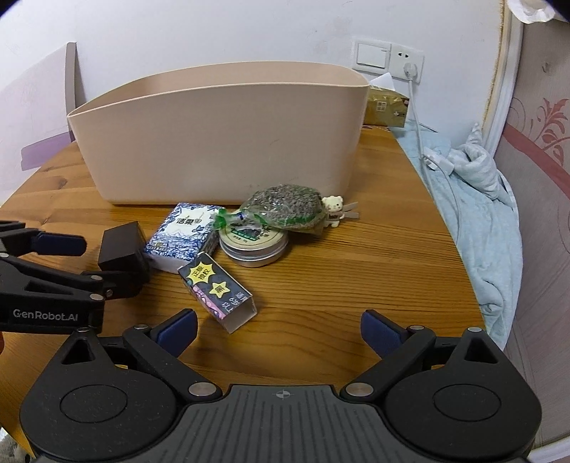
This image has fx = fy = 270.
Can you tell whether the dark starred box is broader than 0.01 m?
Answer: yes
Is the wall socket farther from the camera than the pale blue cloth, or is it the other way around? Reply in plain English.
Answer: It would be the wall socket.
